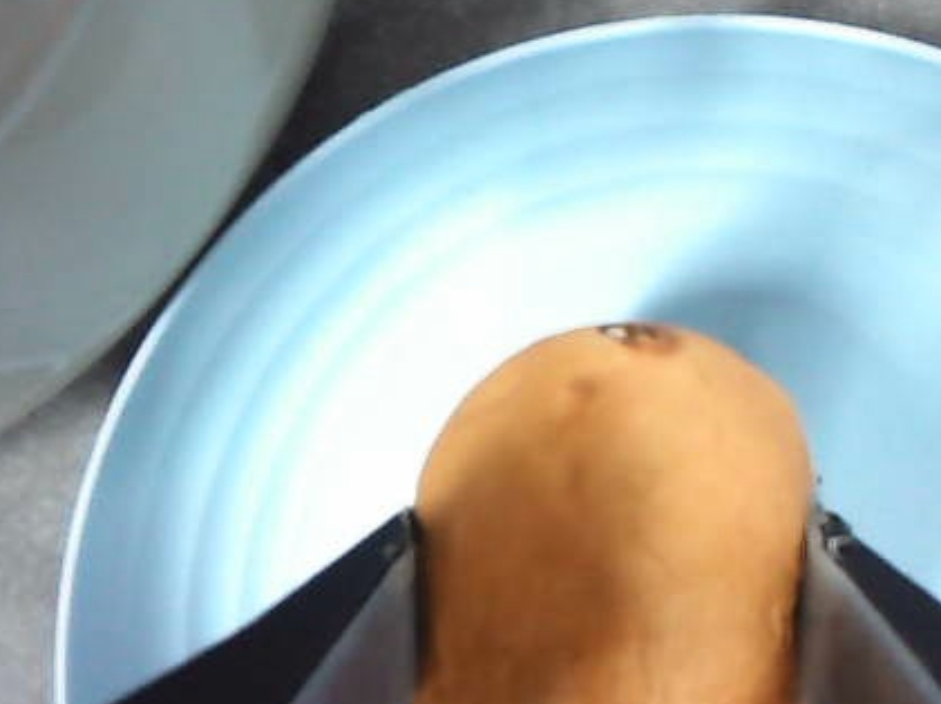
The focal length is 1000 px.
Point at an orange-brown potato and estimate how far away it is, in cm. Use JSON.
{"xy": [620, 483], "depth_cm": 11.2}
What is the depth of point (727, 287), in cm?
17.0
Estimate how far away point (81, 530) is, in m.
0.16
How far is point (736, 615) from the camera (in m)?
0.11
